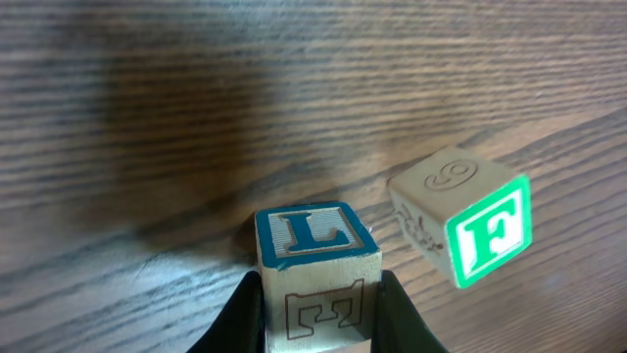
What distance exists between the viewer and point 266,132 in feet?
0.300

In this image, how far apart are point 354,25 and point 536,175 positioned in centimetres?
10.7

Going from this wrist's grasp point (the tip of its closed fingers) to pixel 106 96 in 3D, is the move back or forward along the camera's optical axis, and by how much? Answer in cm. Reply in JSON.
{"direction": "back", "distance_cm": 2.0}

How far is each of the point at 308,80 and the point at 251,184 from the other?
0.035 m

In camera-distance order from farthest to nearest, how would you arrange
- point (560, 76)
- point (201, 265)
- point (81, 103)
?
point (560, 76) > point (201, 265) > point (81, 103)

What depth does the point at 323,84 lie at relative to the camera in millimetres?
92

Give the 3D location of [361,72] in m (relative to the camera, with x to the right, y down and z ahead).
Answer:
(0.014, -0.031, 0.094)

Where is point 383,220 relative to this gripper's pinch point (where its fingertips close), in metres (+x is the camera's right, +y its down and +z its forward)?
(0.026, -0.018, 0.023)

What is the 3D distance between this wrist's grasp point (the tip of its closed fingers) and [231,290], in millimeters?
30

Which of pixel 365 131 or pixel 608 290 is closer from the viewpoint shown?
pixel 365 131

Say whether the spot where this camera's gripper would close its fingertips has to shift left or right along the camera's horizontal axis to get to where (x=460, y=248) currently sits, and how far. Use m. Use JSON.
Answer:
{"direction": "right", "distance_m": 0.044}

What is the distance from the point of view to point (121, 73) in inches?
2.94

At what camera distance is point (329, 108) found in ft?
0.312

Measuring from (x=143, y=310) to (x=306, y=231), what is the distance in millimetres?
59

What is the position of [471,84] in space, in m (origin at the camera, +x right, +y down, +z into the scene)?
(0.054, -0.032, 0.109)

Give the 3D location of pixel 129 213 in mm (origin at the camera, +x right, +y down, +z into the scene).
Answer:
(-51, 10, 87)

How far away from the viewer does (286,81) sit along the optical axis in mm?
88

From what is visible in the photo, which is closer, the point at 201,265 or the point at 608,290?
the point at 201,265

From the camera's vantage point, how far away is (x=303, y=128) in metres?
0.095

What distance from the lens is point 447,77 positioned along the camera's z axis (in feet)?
0.344

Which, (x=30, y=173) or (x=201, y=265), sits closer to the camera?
(x=30, y=173)

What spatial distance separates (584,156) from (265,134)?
0.148m

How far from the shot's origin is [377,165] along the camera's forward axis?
0.356 feet

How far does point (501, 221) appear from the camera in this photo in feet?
0.308

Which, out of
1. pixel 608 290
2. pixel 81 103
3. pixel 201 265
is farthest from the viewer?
pixel 608 290

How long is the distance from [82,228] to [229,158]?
0.043m

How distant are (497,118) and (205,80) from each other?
10.4 cm
